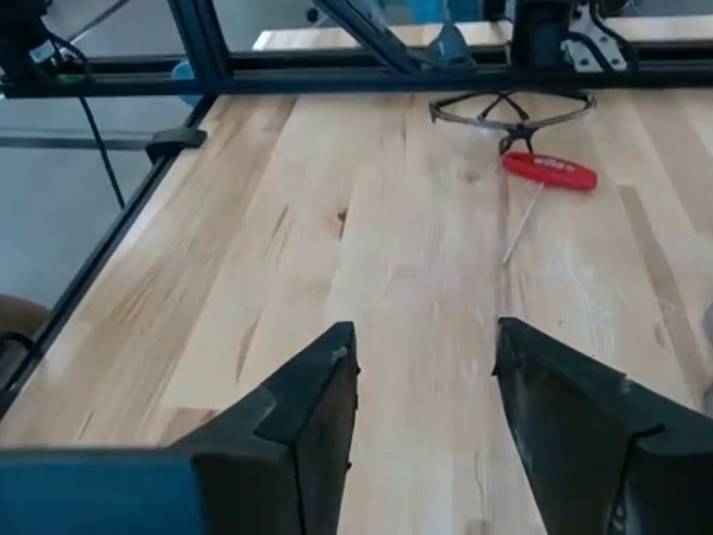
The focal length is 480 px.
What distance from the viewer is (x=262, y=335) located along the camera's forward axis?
32.2 cm

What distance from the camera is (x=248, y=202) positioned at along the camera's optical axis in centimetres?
42.0

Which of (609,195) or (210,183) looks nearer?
(609,195)

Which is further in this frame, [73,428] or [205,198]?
[205,198]

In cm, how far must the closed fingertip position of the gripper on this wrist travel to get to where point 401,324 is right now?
20.8

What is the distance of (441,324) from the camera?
0.312 meters

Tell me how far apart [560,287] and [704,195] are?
160 millimetres

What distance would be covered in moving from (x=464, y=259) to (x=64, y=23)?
130.65 inches

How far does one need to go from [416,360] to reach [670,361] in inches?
5.90

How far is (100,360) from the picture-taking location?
32.2 centimetres

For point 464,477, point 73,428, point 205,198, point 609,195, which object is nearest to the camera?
point 464,477

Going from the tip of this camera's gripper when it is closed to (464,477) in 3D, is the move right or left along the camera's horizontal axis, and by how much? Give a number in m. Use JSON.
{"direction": "right", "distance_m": 0.040}

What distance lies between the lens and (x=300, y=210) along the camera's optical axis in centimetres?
40.7

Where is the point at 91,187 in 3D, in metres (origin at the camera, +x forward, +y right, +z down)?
(1.696, -0.916, -0.275)

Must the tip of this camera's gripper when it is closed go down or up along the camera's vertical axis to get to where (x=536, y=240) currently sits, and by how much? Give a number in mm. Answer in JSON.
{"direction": "up", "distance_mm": 38}

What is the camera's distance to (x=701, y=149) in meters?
0.405

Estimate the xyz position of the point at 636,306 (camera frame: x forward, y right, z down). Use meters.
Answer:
(0.304, 0.182, 0.026)

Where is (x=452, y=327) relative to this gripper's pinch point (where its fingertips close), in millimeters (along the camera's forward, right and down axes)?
(200, 47, 21)

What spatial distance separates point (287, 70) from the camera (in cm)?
55.4

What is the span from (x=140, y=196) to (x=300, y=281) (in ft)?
0.640

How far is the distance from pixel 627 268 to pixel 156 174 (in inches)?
16.26

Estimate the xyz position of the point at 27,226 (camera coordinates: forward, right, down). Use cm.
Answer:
(157.8, -105.5, -13.1)

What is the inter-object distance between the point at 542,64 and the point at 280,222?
32.2 cm

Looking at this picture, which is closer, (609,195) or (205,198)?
(609,195)

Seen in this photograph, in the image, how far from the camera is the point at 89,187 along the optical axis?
169.7cm

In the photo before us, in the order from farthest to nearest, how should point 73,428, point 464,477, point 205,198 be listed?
point 205,198 > point 73,428 > point 464,477

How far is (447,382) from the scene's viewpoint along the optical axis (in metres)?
0.283
